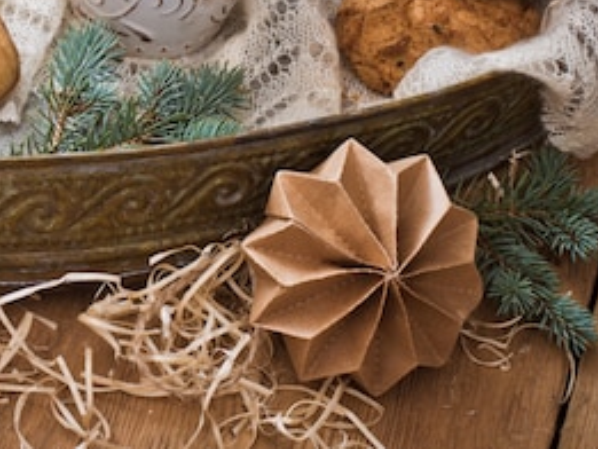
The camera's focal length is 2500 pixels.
Can I get the width of the folded paper star located at column 365, row 266?
Answer:
7.5 centimetres.
